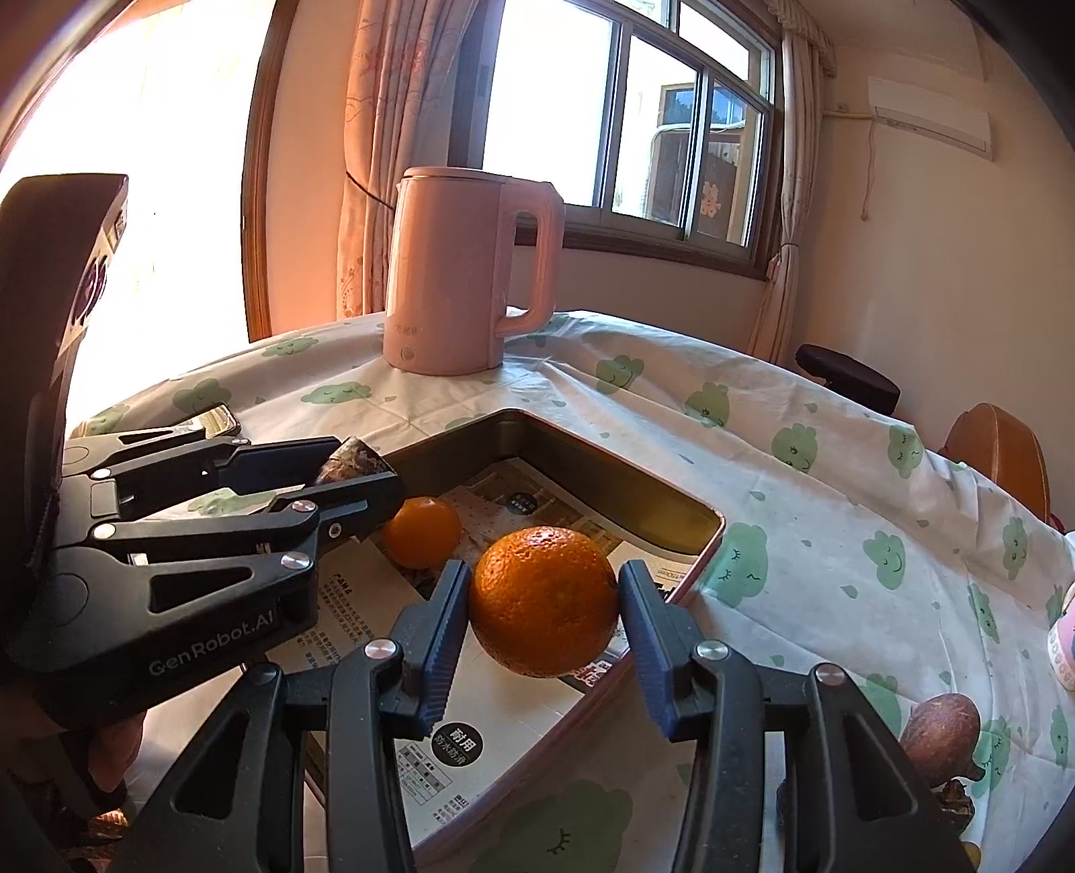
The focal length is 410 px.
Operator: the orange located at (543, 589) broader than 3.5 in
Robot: no
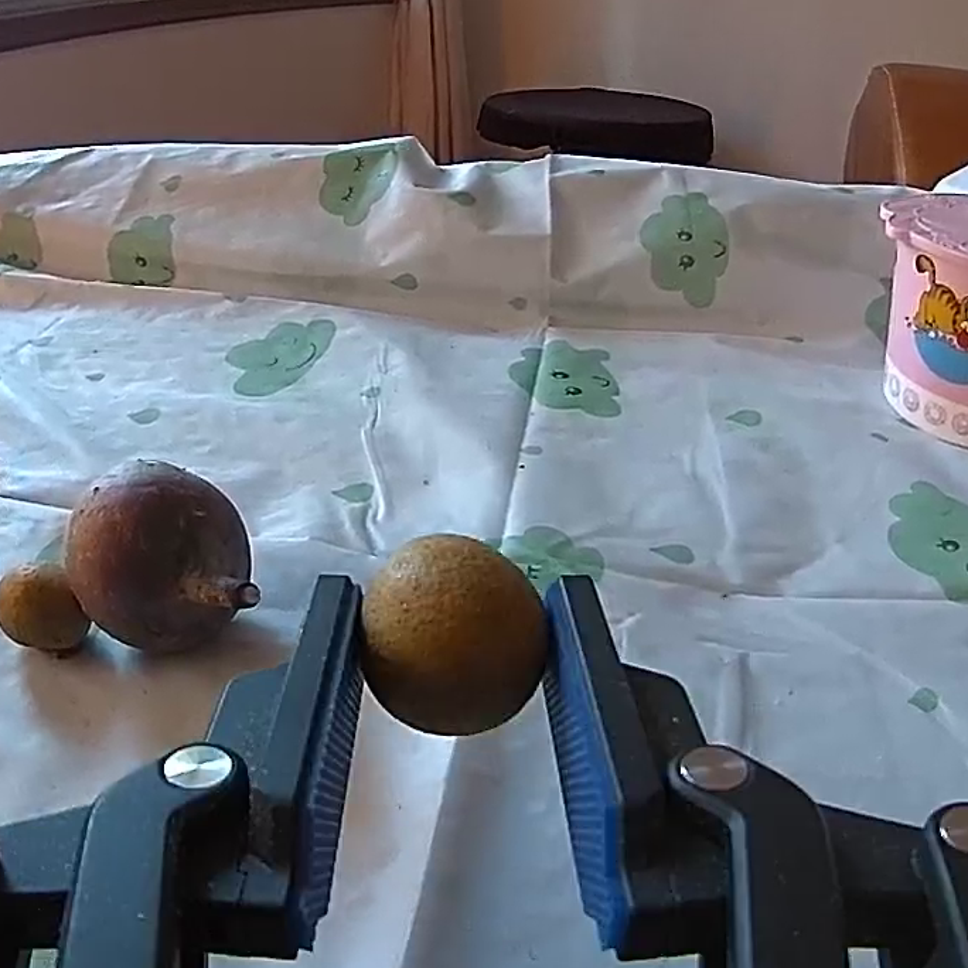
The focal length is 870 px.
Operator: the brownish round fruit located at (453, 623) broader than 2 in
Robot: no
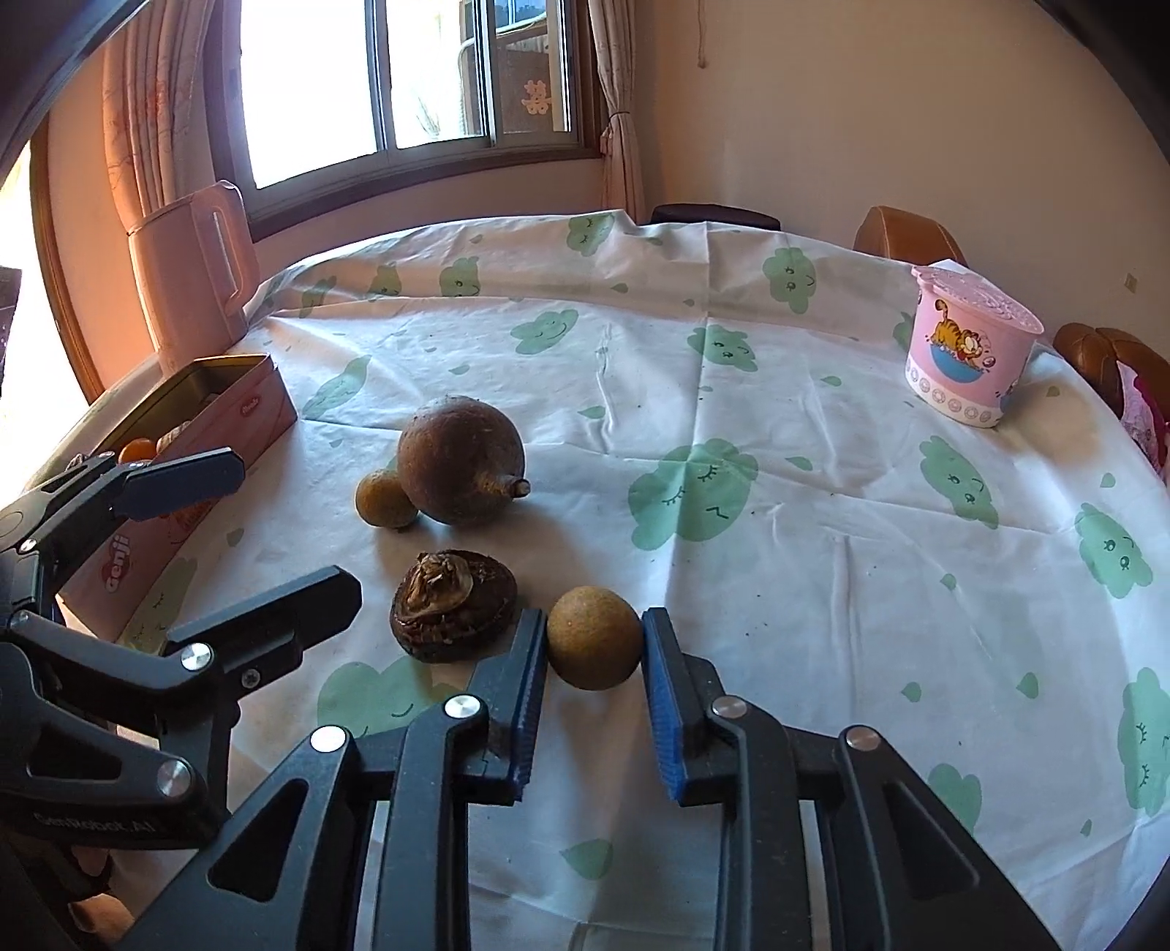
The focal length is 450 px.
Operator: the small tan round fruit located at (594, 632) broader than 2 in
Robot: no
